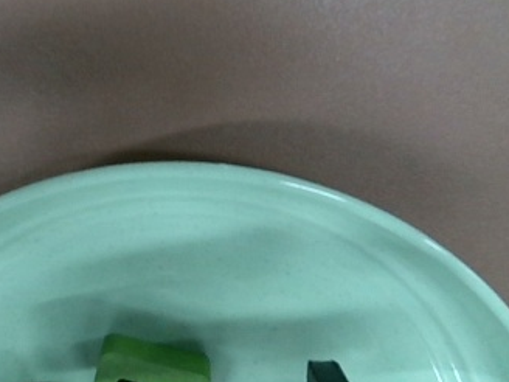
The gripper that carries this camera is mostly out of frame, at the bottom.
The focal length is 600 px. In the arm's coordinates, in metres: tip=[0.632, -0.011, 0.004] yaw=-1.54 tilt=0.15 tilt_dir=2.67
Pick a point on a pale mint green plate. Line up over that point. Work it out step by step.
Pale mint green plate: at (182, 246)
Spot straight below the gripper: (130, 373)
Gap right in the picture ≈ 0.014 m
Gap up in the picture ≈ 0.037 m
Picture right, in the arm's axes = (cos(yaw), sin(yaw)) = (cos(-1.54), sin(-1.54)) = (0.031, -1.000)
Picture up, in the arm's axes = (-sin(yaw), cos(yaw)) = (1.000, 0.031)
Move = gap right · picture right + gap up · picture up = 0.014 · (0.031, -1.000) + 0.037 · (1.000, 0.031) = (0.037, -0.013) m
Target = tip + move = (0.632, -0.011) + (0.037, -0.013) = (0.669, -0.024) m
Length of the move = √(0.037² + (-0.013)²) = 0.039 m
Already lined up (within 0.02 m)? 0.039 ≥ 0.02, so no
